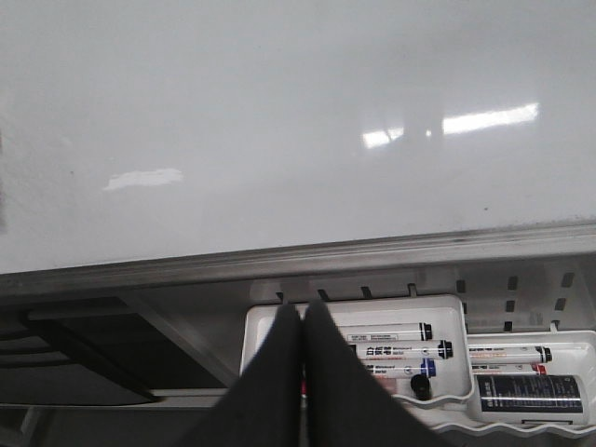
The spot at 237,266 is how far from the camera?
About 31 centimetres.

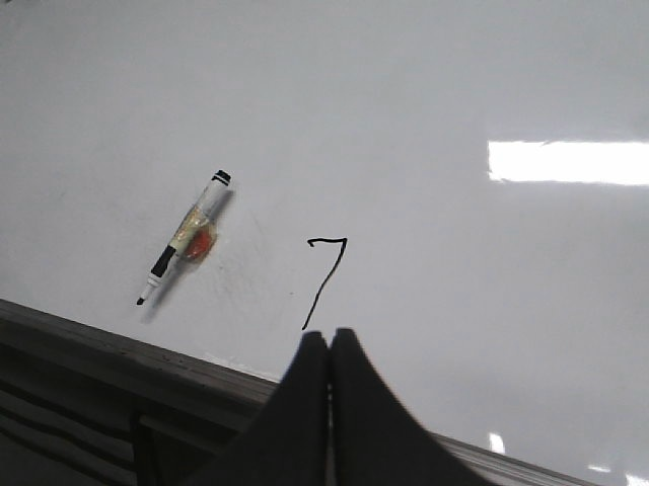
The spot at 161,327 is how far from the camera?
About 44 centimetres.

